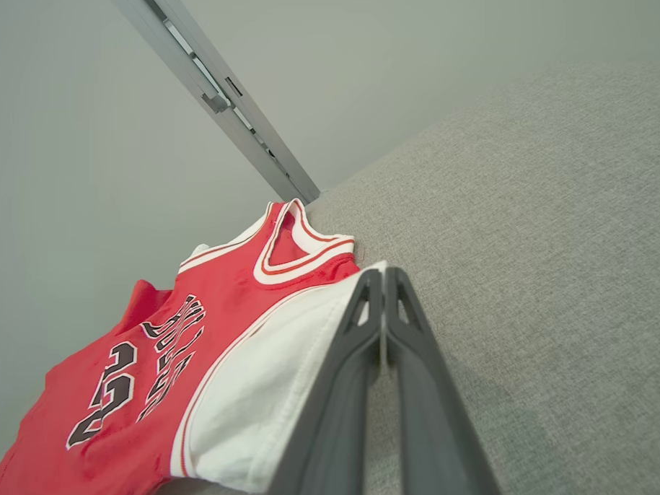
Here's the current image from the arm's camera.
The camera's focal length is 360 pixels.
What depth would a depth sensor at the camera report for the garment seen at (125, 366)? Approximately 31 cm
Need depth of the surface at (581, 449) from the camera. Approximately 12 cm
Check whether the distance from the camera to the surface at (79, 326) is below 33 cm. Nope
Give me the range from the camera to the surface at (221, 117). Approximately 62 cm
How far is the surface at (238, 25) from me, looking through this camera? Approximately 55 cm
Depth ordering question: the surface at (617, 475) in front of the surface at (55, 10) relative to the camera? Yep
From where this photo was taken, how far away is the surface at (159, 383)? Approximately 27 cm
